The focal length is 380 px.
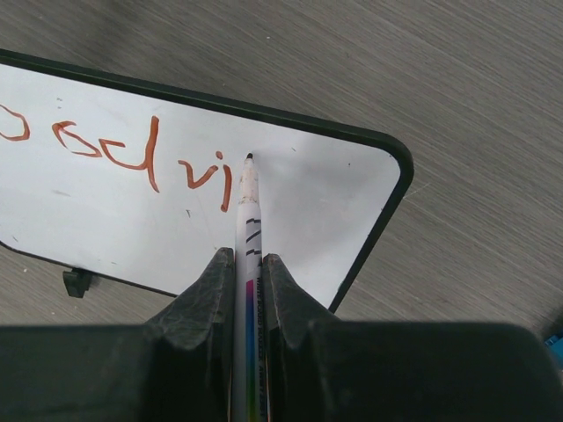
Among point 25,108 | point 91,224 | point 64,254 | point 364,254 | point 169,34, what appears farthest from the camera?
point 169,34

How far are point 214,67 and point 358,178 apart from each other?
21.8 centimetres

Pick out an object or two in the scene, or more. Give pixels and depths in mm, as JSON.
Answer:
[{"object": "white marker", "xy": [247, 211], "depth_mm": 142}, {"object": "whiteboard", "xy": [321, 207], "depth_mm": 209}]

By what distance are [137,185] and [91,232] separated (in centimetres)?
8.4

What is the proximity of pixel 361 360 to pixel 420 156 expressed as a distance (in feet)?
1.122

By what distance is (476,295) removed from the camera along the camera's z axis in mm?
352

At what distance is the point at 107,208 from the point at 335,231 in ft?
0.489

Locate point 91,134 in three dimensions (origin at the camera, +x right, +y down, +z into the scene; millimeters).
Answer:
(-101, -40, 196)

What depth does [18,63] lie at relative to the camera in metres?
0.170

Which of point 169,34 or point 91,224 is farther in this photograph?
point 169,34

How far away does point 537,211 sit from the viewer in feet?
1.148

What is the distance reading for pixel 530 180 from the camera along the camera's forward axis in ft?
1.144

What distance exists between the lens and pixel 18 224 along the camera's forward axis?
0.286 metres

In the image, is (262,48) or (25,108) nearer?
(25,108)

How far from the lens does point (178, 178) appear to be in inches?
8.26

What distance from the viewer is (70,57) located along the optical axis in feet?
1.126

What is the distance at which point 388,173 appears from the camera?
182 millimetres

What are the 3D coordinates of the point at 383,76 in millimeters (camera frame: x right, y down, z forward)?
(90, -120, 345)
